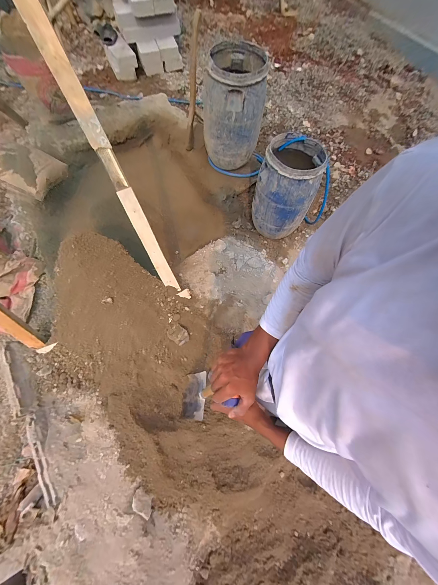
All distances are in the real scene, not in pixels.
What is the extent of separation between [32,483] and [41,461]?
332 millimetres

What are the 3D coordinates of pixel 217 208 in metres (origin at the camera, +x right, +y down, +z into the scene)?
(-0.008, -0.668, 1.735)

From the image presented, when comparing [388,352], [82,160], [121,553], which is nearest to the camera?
[388,352]

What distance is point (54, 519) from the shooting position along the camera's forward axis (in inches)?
41.86

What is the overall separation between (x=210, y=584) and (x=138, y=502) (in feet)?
1.903

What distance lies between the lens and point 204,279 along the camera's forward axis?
55.82 inches

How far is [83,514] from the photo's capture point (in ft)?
3.377

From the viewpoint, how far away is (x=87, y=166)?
6.169ft

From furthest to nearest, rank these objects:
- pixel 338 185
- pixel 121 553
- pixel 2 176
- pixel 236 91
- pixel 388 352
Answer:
1. pixel 338 185
2. pixel 2 176
3. pixel 236 91
4. pixel 121 553
5. pixel 388 352

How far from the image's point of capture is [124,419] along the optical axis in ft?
3.809

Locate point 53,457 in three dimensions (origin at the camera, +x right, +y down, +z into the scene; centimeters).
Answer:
(-80.6, 80.4, 106.0)

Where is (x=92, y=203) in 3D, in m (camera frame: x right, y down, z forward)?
(-1.192, -0.841, 2.052)

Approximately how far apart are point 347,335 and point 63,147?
2364 millimetres

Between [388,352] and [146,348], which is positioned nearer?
[388,352]

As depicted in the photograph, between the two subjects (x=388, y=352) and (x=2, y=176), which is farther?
(x=2, y=176)

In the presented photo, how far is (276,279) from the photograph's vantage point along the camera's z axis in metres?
1.593

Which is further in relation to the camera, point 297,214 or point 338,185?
point 338,185

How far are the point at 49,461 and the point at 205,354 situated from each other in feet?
2.961

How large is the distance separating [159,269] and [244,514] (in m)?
1.469

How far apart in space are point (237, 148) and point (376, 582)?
8.721ft

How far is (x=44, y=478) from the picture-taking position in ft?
3.376

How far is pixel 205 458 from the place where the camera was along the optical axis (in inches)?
47.12

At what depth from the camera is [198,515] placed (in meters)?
1.137
